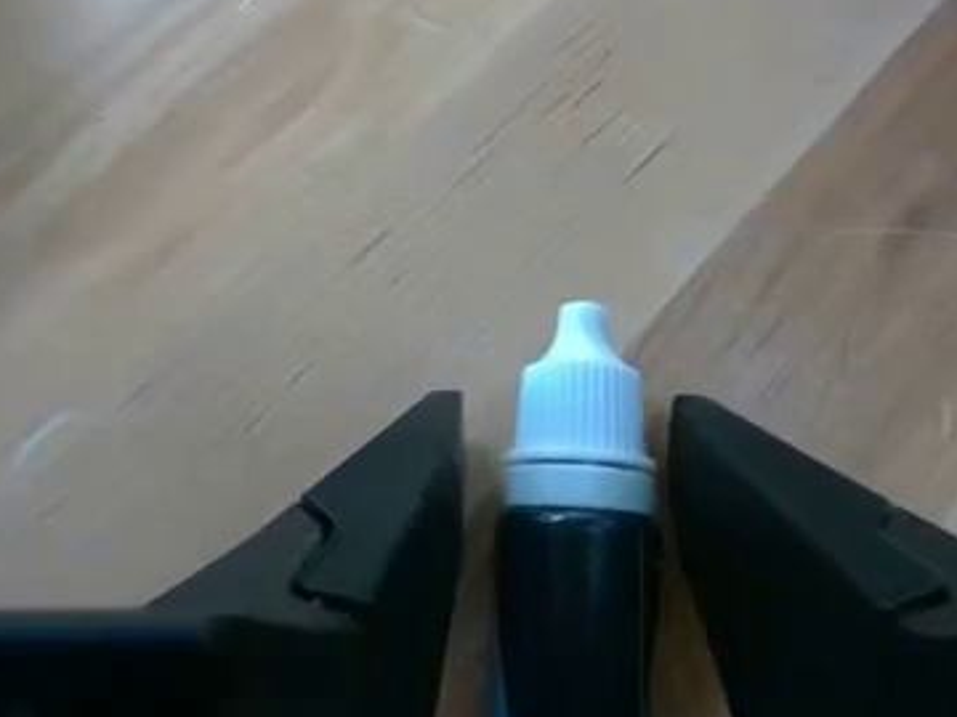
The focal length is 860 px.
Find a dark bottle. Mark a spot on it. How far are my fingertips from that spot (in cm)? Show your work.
Where the fingertips would meet: at (581, 442), depth ≈ 11.0 cm
Dark bottle: at (578, 537), depth ≈ 9.4 cm
Forward = object depth - fingertip depth = 9.4 - 11.0 = -1.6 cm
Right of the fingertips ≈ -0.2 cm
Down from the fingertips ≈ 0.8 cm
Straight-line distance = sqrt(forward^2 + right^2 + down^2) = sqrt((-1.6)^2 + (-0.2)^2 + 0.8^2) = 1.8 cm
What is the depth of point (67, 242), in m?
0.116
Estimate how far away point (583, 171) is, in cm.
12.1
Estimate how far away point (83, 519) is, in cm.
10.6
